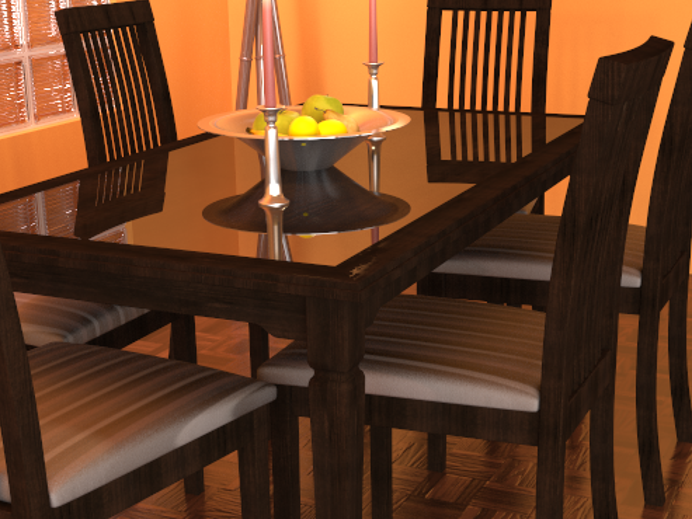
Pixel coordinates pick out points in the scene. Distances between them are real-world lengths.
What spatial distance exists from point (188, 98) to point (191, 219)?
6.89 feet

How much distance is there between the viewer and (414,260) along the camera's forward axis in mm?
1478

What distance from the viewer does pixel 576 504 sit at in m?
2.09

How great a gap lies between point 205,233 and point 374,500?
636 mm

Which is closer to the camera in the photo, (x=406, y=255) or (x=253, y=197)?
(x=406, y=255)

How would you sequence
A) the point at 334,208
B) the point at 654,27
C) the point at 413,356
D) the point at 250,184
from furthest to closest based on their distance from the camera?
the point at 654,27 > the point at 250,184 > the point at 334,208 > the point at 413,356

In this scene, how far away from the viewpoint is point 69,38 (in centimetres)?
237

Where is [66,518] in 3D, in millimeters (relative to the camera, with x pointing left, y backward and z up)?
(295, -1303, -274)

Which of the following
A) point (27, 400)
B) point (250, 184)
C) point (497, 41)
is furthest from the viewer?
point (497, 41)

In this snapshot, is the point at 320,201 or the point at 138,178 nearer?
the point at 320,201

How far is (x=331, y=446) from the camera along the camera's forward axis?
4.74 ft

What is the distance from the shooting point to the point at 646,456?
81.4 inches

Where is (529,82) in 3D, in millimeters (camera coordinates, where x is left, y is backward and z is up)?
(-514, -3506, 495)

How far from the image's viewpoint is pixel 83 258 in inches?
58.9

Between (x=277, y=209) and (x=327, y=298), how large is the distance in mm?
362

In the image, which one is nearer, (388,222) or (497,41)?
(388,222)

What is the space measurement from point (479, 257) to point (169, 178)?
1.77 feet

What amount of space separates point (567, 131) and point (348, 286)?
105cm

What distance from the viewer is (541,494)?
153 centimetres

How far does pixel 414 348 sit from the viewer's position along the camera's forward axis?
161cm

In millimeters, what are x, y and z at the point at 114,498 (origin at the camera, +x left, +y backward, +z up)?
(255, -1360, -264)

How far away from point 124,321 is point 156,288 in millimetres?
378

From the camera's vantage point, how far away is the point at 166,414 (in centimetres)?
143
